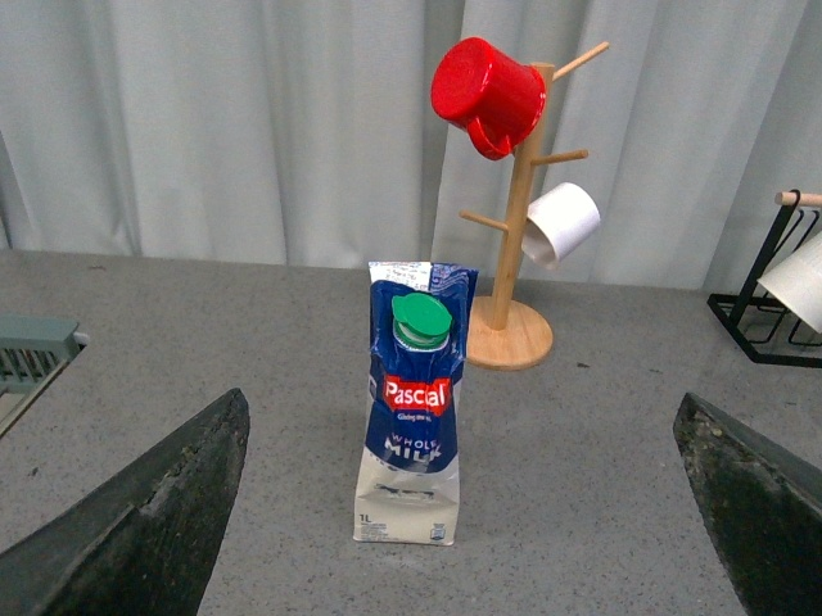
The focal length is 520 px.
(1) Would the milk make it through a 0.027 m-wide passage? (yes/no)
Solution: No.
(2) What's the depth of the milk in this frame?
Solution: 0.289 m.
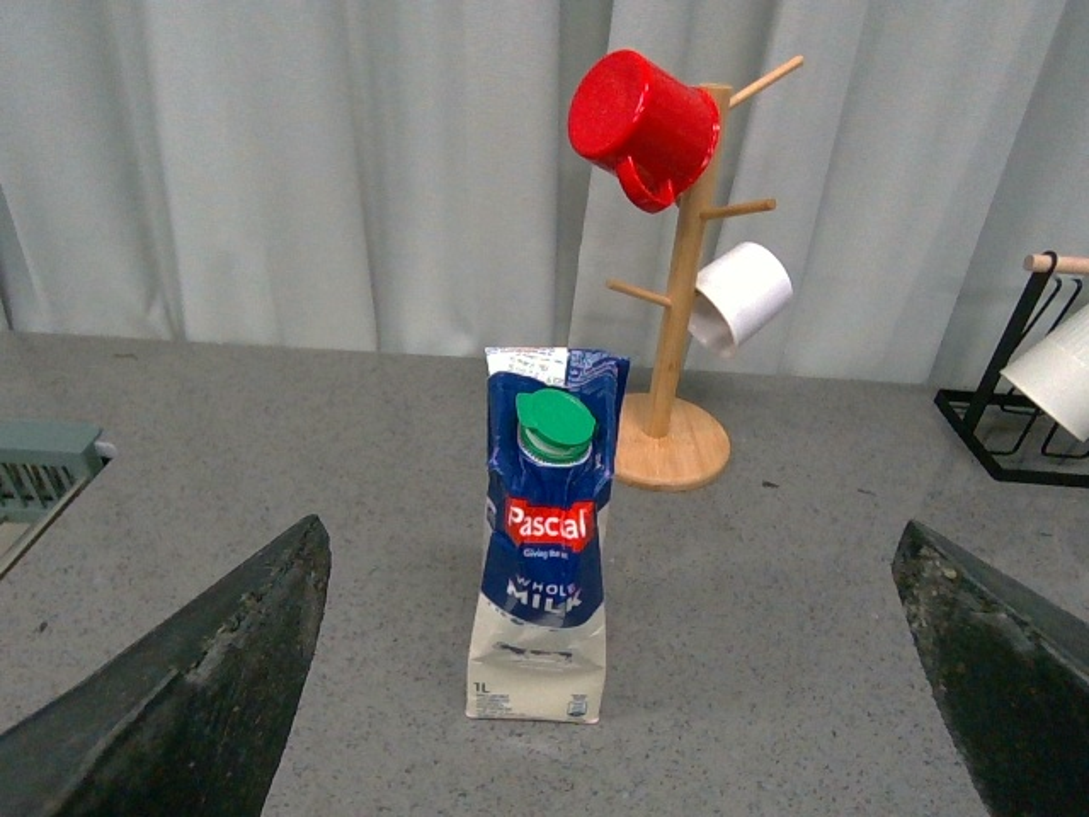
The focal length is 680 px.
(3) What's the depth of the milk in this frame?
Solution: 0.282 m.
